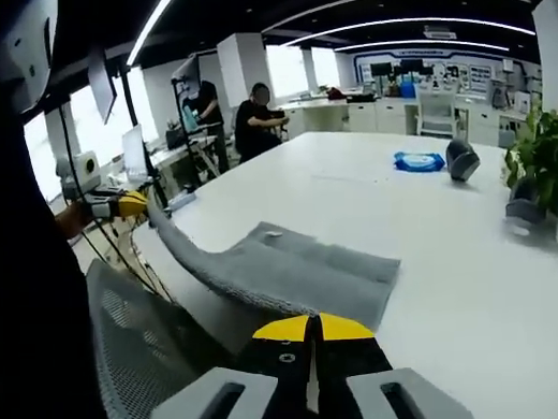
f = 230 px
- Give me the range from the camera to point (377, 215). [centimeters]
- 49.0 cm
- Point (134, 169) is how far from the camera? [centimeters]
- 93.4 cm
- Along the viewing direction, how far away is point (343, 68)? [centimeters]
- 620.1 cm
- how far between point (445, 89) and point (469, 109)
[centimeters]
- 70.4 cm
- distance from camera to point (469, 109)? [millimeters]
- 1683 mm
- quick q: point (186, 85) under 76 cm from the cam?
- no
